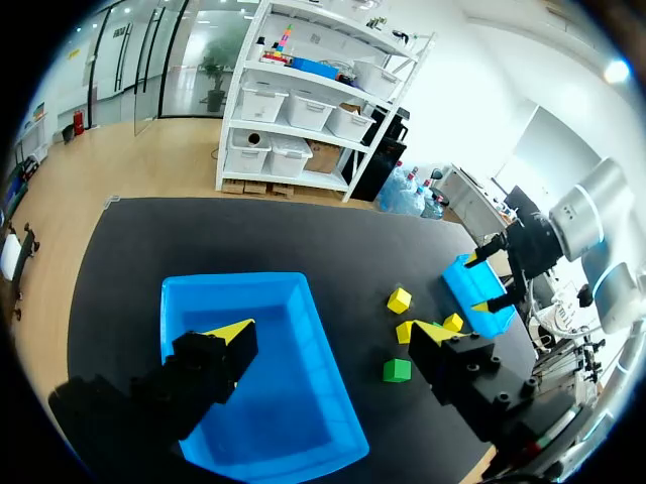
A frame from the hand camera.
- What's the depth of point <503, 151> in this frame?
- That's 251.2 centimetres.
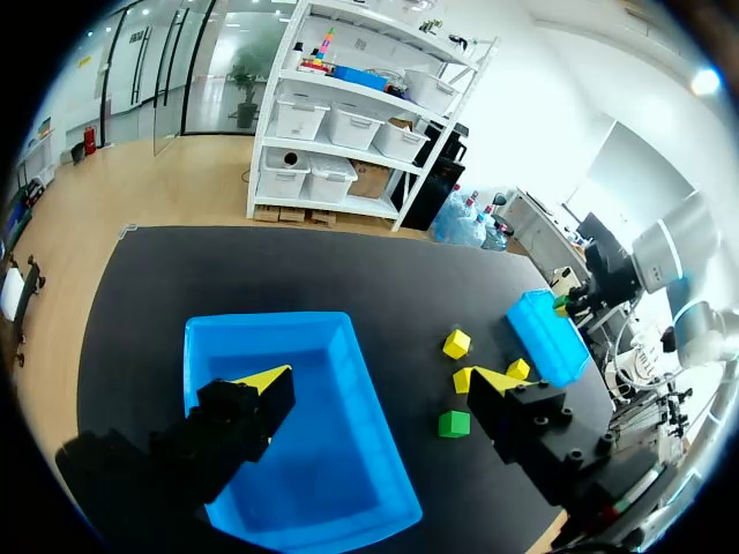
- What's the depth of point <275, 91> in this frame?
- That's 98.9 centimetres.
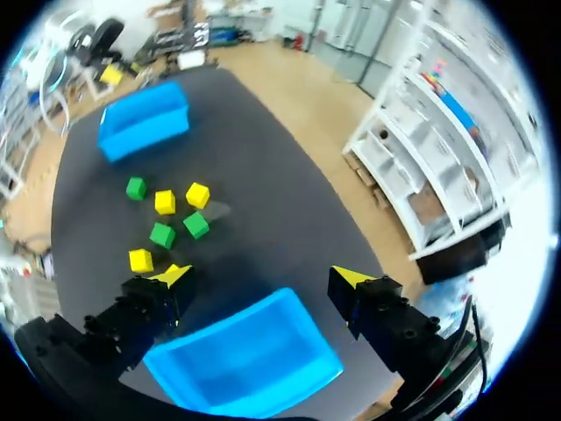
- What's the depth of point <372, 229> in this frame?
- That's 120.9 centimetres.
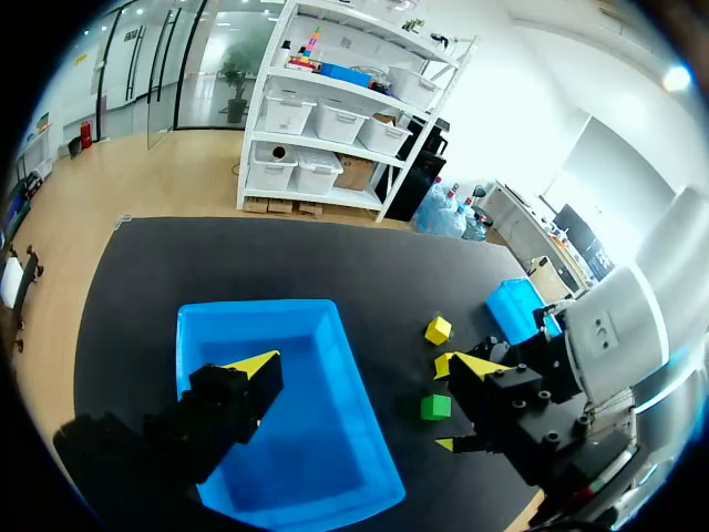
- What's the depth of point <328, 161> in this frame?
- That's 143.3 centimetres.
